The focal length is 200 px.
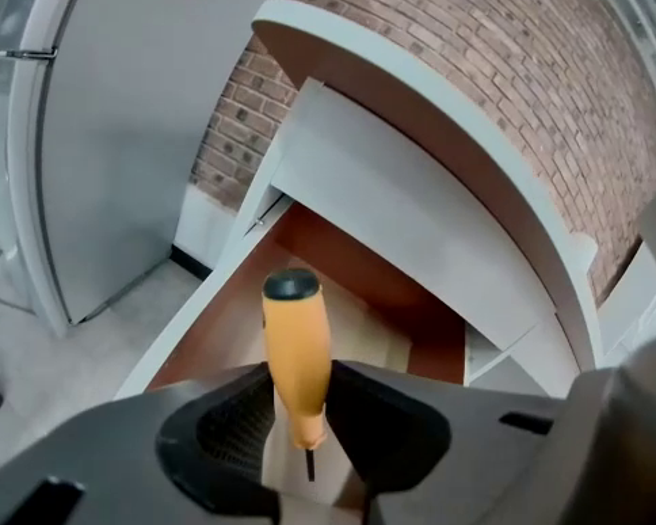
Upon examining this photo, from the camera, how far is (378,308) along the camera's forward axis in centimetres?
34.1

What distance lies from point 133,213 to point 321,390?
26.03 inches

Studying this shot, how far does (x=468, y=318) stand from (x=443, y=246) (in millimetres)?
88

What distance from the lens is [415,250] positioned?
160 mm

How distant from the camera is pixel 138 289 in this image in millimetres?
562

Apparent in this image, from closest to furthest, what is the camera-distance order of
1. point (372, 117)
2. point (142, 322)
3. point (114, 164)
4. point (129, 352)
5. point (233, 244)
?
1. point (372, 117)
2. point (233, 244)
3. point (114, 164)
4. point (129, 352)
5. point (142, 322)

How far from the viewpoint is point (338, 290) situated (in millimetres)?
325

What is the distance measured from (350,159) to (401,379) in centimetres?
12.9

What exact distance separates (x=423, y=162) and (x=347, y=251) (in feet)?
0.578

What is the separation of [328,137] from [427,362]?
0.316 meters

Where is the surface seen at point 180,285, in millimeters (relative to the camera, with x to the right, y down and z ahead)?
(-586, 94, 690)

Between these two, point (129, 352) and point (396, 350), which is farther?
point (129, 352)

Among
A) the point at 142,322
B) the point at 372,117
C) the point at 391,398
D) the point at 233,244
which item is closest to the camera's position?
the point at 391,398

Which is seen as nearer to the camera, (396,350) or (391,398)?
(391,398)

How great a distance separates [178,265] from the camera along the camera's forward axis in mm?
737

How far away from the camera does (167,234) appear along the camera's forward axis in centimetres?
64.9

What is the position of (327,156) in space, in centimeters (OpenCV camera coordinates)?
(0.1, -7.3, 13.2)

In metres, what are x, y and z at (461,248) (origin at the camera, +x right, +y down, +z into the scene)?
(0.106, -0.011, 0.152)

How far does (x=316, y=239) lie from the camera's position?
0.288 meters

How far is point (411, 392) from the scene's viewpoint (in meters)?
0.061

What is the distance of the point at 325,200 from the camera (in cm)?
14.9

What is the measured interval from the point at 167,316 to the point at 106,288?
23.4 cm

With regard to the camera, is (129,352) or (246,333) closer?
(246,333)
